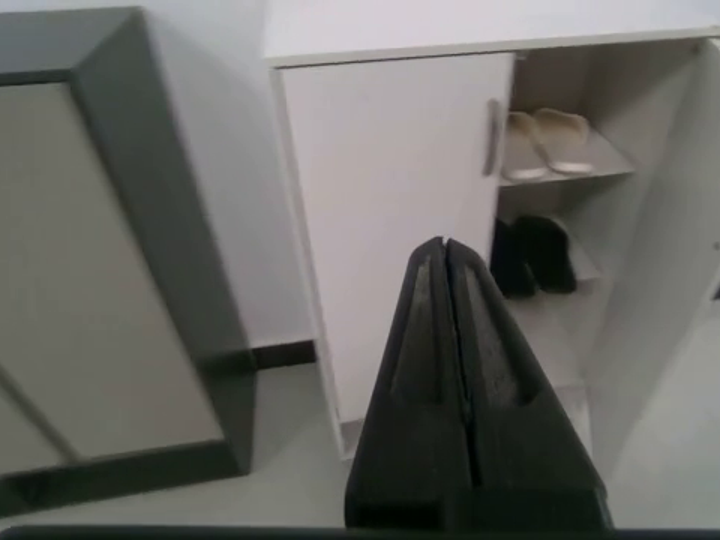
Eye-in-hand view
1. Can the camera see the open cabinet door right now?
yes
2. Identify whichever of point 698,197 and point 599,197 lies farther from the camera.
point 599,197
